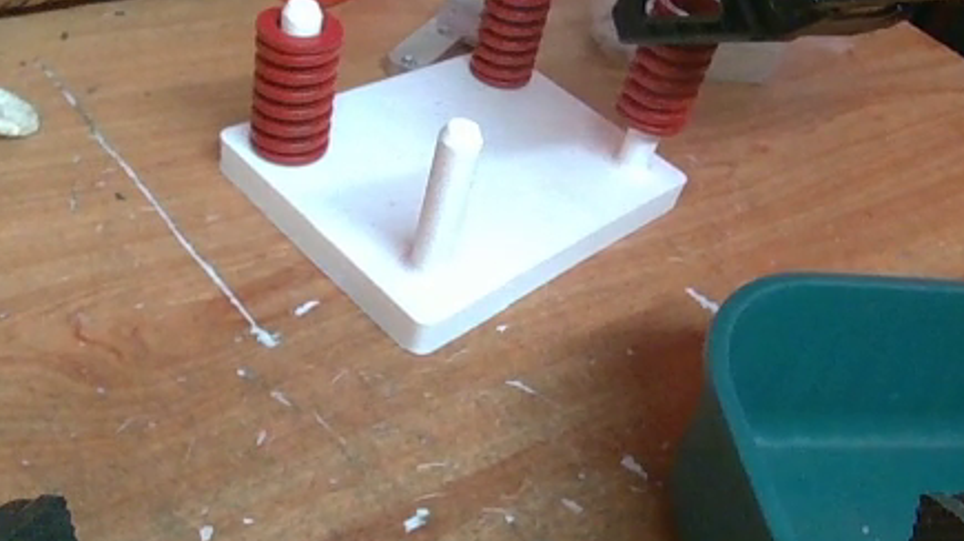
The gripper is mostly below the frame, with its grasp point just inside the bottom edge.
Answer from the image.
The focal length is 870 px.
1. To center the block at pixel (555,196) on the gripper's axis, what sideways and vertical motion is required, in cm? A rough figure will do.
To center the block at pixel (555,196) on the tool axis, the gripper moves 2 centimetres to the right and 6 centimetres down.
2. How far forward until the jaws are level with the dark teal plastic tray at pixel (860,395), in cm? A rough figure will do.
Roughly 17 centimetres.
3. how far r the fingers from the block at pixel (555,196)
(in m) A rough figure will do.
Around 0.26 metres to the block at pixel (555,196).
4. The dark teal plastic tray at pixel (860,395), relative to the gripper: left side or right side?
Right, that's it.
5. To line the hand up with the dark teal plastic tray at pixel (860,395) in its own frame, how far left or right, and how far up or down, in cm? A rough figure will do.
It's 13 centimetres to the right and 10 centimetres down in the gripper's frame.
